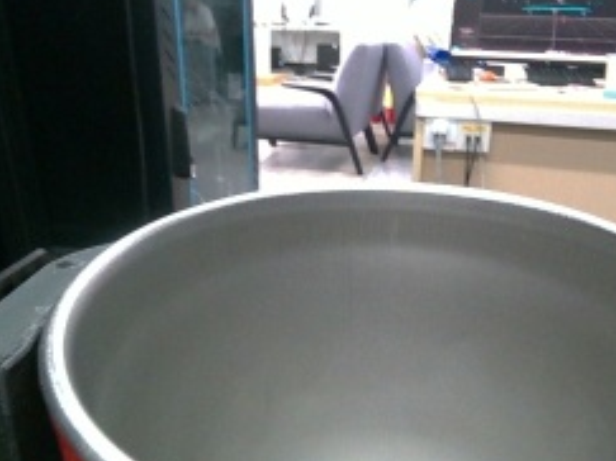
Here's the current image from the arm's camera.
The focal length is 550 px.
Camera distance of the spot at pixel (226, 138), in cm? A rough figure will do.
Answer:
181cm
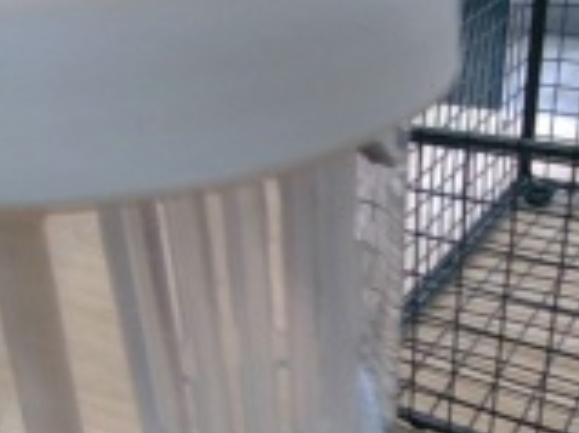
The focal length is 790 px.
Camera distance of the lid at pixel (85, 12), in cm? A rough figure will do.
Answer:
6cm
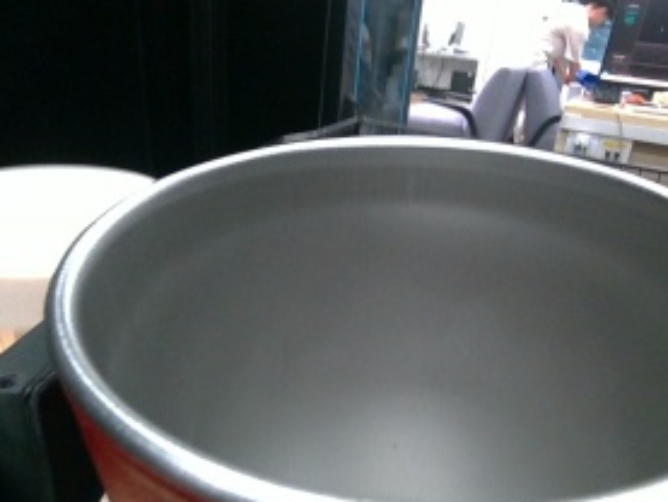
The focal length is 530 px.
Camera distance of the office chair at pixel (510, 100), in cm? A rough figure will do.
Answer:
343cm
